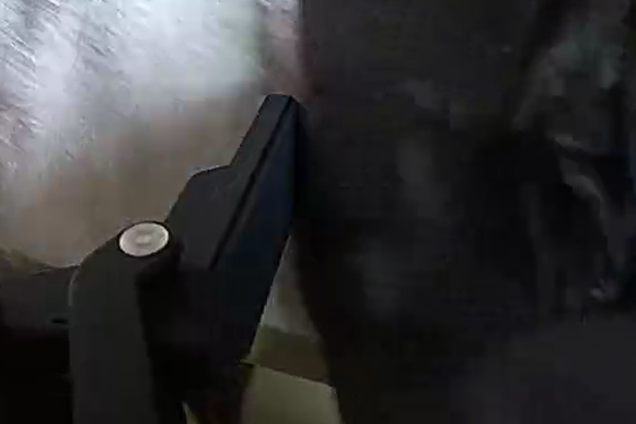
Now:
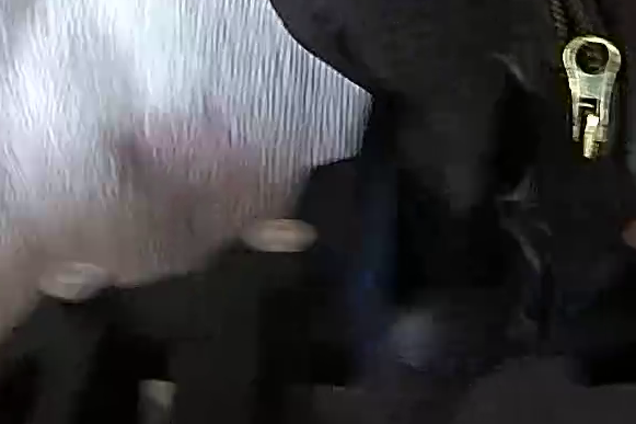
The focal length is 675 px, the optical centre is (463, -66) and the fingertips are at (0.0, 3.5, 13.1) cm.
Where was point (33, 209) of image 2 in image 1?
[144, 104]
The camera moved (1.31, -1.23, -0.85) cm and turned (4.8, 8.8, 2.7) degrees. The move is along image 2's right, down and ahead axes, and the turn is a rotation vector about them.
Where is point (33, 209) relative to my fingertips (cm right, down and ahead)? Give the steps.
In image 1: (144, 104)
Lens distortion: too large to triangulate
Depth by eye ≈ 11.1 cm
Right of the camera ≈ -9.0 cm
Down from the camera ≈ 5.7 cm
From the fingertips = (right, down, depth) − fingertips = (-9.0, 5.7, 11.1) − (0.0, 3.5, 13.1) = (-9.0, 2.2, -2.0) cm
If I closed now, would that point be between the fingertips? no
